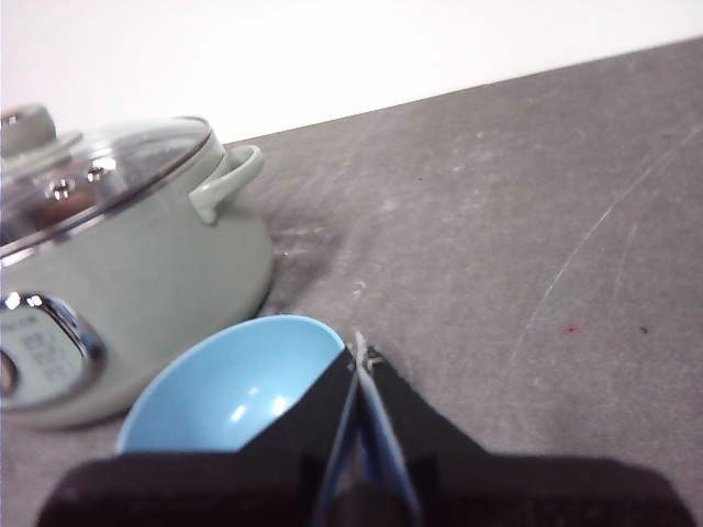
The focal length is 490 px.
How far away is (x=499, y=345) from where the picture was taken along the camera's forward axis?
298mm

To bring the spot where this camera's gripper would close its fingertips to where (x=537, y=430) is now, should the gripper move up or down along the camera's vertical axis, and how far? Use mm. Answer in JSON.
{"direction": "down", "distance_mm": 57}

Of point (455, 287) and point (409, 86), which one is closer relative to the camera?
point (455, 287)

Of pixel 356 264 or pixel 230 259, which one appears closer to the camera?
pixel 230 259

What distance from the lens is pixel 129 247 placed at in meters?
0.293

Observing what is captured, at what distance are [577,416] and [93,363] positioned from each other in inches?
10.67

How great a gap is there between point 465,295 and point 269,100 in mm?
614

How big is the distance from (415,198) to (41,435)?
1.206ft

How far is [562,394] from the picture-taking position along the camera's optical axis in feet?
0.843

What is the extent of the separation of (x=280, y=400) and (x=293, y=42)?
63.7 centimetres

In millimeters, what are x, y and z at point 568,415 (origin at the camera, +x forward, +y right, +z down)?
(246, 103, 76)

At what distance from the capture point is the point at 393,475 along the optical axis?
83 mm

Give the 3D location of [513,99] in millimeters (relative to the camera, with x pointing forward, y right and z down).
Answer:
(639, 197, -209)

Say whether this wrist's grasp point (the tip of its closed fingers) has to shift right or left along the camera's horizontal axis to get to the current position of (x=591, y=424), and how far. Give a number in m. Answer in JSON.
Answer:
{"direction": "right", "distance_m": 0.111}

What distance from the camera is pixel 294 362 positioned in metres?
0.293

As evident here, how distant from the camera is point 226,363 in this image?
0.963 ft

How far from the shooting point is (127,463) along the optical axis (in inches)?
2.19

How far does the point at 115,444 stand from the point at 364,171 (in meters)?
0.386

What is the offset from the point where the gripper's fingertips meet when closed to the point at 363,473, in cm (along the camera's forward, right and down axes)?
(1.3, 0.1, 3.7)

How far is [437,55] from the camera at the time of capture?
2.385 feet

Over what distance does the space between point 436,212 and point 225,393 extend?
254 millimetres

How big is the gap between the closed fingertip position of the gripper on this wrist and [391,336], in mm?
203

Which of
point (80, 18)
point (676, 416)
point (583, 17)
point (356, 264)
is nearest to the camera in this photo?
point (676, 416)

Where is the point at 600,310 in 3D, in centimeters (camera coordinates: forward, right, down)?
(29.7, 14.3, 2.9)

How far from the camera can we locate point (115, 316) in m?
0.297

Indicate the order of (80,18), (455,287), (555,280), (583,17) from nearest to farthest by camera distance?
(555,280) → (455,287) → (583,17) → (80,18)

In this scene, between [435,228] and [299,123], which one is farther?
[299,123]
